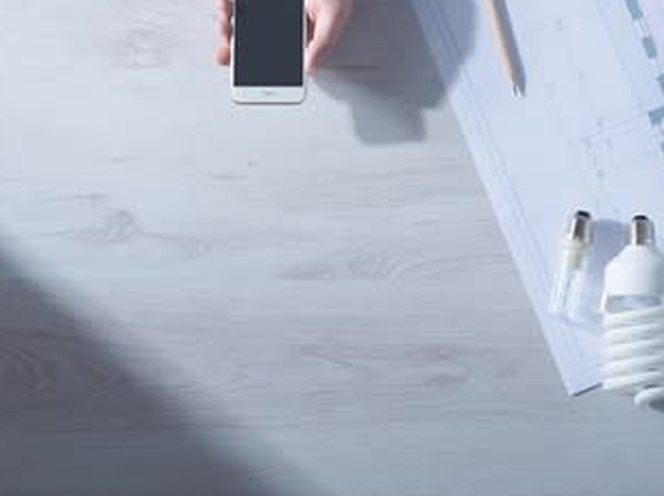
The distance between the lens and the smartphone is 1.55 m.
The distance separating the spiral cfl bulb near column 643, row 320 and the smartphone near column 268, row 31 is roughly 0.42 m.
